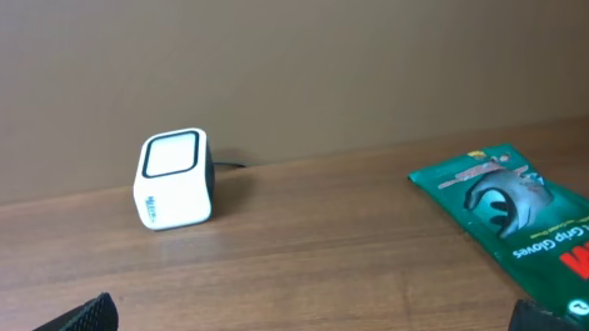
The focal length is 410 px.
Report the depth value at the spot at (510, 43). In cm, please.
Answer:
approx. 56.4 centimeters
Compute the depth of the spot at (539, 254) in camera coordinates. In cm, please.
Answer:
approx. 33.6 centimeters
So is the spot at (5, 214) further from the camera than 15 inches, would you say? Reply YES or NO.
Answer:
YES
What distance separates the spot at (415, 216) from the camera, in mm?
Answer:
approx. 446 millimeters
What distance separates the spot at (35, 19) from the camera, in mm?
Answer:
approx. 561 millimeters
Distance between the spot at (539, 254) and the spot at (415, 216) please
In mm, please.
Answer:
approx. 134 millimeters
